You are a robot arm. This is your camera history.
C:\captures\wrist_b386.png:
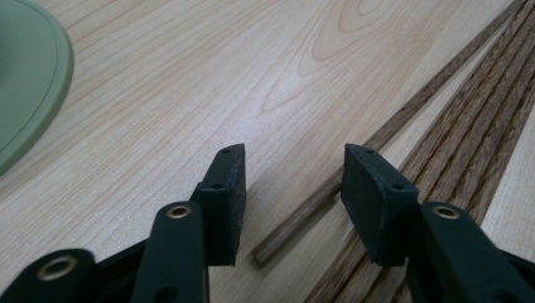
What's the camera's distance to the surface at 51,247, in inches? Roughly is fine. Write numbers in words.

Four inches.

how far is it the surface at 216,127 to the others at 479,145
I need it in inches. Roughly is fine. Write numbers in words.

Five inches.

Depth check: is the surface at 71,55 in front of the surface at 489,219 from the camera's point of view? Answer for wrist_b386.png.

No.

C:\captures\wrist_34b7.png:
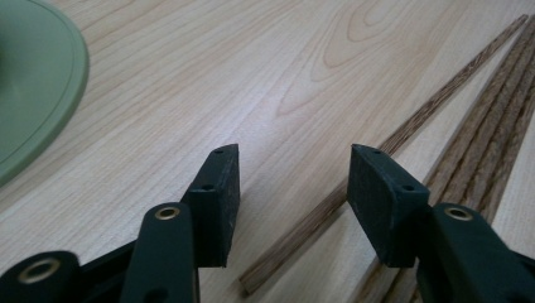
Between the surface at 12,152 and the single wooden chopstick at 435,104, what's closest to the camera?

The surface at 12,152.

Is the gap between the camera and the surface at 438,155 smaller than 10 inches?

Yes.

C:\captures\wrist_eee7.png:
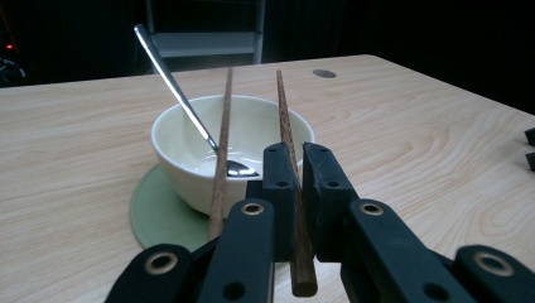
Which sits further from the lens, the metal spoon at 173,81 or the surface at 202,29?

The surface at 202,29.

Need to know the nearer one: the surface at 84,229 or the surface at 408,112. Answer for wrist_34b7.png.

The surface at 84,229.

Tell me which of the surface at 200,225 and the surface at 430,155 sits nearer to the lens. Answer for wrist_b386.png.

The surface at 200,225.

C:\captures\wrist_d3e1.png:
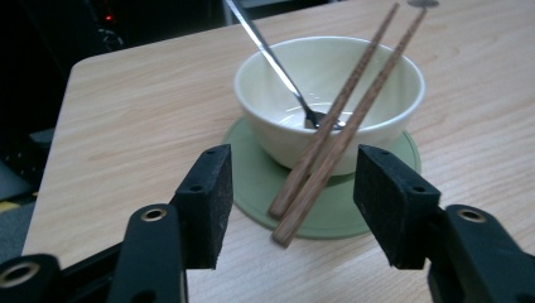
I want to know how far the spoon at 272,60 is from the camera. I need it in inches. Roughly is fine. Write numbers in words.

Eight inches.

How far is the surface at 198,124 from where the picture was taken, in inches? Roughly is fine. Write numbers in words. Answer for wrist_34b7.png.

Five inches.

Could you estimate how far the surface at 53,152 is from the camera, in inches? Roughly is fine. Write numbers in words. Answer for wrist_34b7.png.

Five inches.

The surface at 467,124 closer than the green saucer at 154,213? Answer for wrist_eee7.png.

No.

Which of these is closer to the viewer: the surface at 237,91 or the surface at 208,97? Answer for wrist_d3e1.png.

The surface at 237,91.

